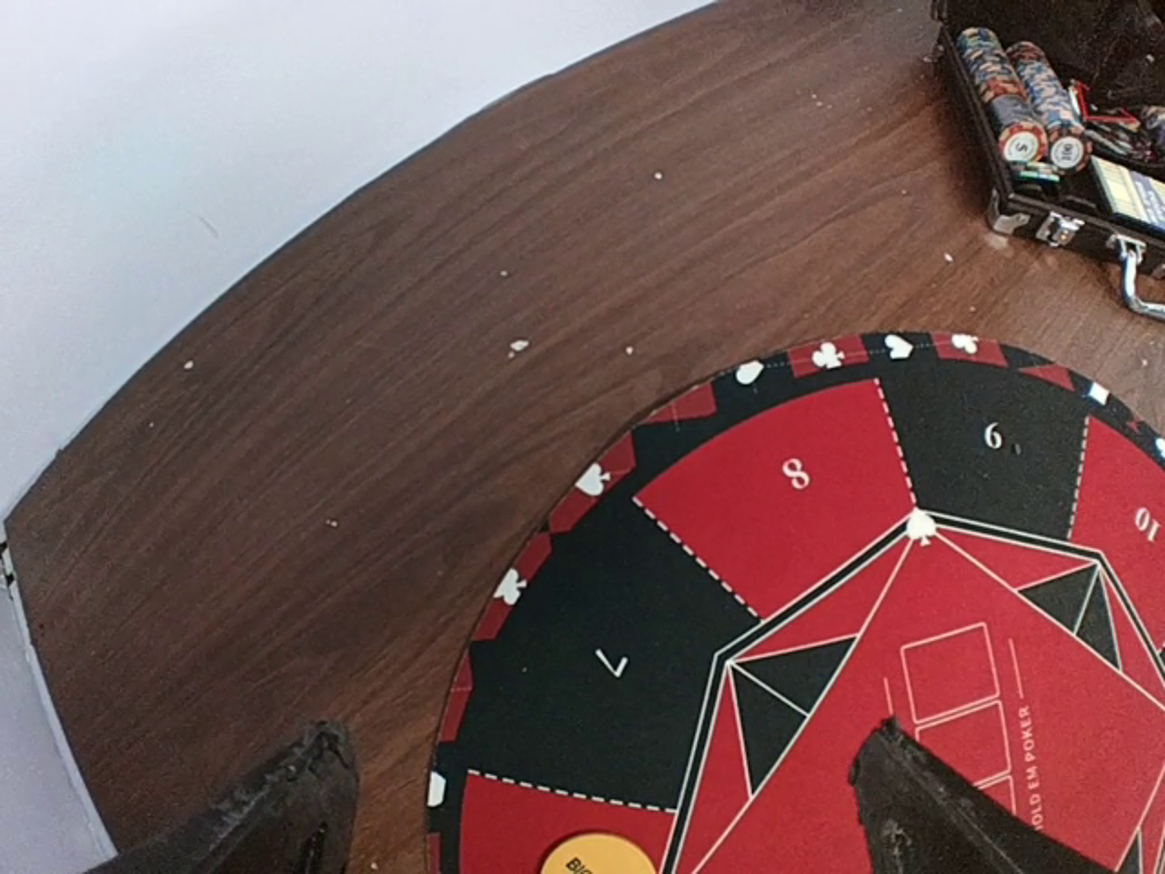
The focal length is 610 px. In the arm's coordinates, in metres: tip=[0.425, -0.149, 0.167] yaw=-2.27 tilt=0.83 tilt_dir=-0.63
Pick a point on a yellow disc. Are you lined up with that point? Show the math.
Yellow disc: pixel (585, 854)
Where the gripper would land if it went straight down: (638, 724)
Gap right in the image ≈ -0.022 m
Gap up in the image ≈ -0.056 m
Image right, in the arm's axes = (cos(yaw), sin(yaw)) = (cos(-2.27), sin(-2.27)) = (-0.644, -0.765)
Image up, in the arm's axes = (-sin(yaw), cos(yaw)) = (0.765, -0.644)
Move = gap right * image right + gap up * image up = -0.022 * (-0.644, -0.765) + (-0.056) * (0.765, -0.644) = (-0.029, 0.053) m
New position = tip + move = (0.425, -0.149) + (-0.029, 0.053) = (0.396, -0.096) m
Distance to move = sqrt((-0.029)^2 + 0.053^2) = 0.060 m
Lined up (within 0.02 m)? 0.060 >= 0.02, so no
